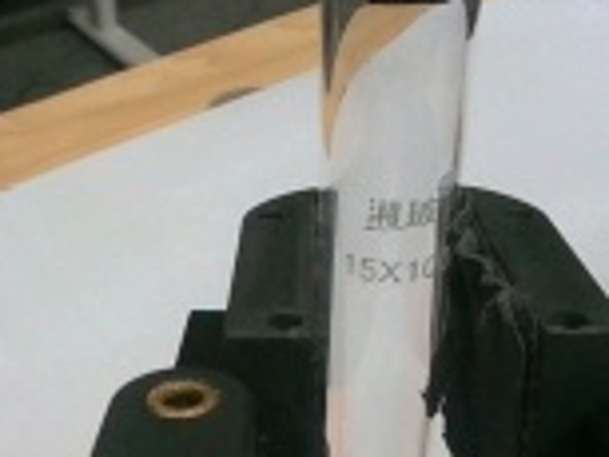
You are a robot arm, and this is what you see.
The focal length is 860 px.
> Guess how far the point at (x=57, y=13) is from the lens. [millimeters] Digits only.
1973
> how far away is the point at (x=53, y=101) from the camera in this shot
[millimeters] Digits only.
488
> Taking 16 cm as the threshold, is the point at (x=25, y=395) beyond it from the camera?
yes
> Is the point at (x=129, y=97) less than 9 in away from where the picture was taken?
no
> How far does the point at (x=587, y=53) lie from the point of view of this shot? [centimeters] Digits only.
51
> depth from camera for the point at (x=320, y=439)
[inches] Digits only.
3
